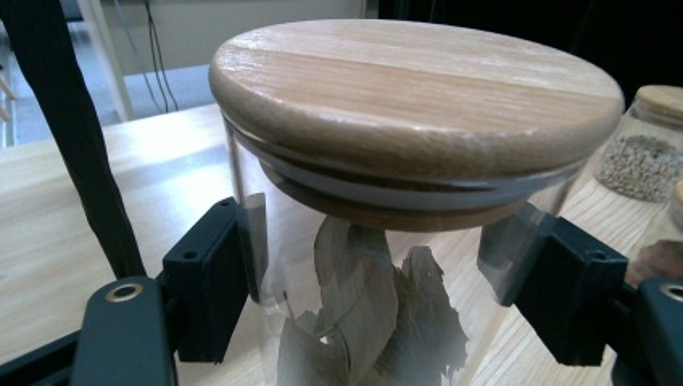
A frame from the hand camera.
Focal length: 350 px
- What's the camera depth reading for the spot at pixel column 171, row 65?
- 1.377 m
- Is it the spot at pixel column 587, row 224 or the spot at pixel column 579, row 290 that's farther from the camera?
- the spot at pixel column 587, row 224
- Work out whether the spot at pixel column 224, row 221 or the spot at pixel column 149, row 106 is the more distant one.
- the spot at pixel column 149, row 106
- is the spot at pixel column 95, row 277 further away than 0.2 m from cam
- yes
